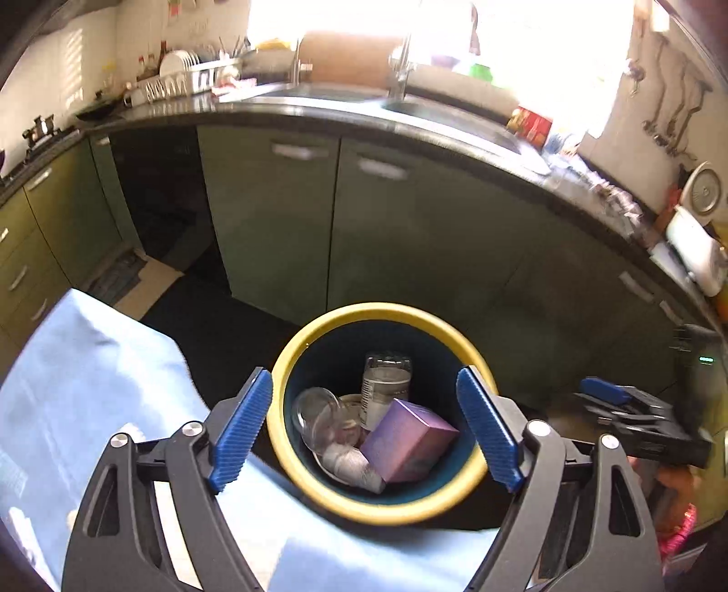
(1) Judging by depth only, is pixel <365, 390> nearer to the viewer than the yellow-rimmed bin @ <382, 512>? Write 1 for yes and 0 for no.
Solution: 0
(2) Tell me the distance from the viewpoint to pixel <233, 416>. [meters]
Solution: Its depth is about 0.079 m.
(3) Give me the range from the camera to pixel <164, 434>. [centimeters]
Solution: It's 15.7 cm away.
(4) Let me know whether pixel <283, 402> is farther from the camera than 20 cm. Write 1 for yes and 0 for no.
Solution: 1
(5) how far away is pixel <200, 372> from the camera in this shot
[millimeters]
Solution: That's 841 mm.
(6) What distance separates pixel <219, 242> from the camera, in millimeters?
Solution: The camera is 809 mm from pixel <219, 242>.
